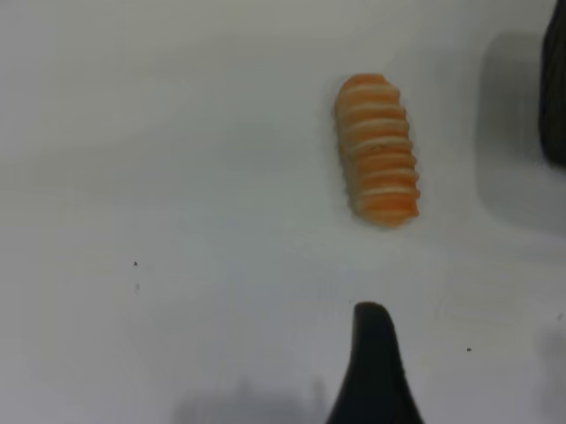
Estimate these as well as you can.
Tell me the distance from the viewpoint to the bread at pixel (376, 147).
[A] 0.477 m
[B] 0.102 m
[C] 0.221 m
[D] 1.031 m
[A] 0.477 m

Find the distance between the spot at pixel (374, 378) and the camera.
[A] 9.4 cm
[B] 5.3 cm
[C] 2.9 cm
[A] 9.4 cm

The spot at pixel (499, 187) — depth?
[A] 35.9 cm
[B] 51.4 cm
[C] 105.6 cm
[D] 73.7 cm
[B] 51.4 cm

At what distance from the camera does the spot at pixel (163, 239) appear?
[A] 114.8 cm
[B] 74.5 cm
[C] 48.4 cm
[C] 48.4 cm

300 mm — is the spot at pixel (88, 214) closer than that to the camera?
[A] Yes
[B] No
[B] No

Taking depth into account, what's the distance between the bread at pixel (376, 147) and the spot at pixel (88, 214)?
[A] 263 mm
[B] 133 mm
[A] 263 mm

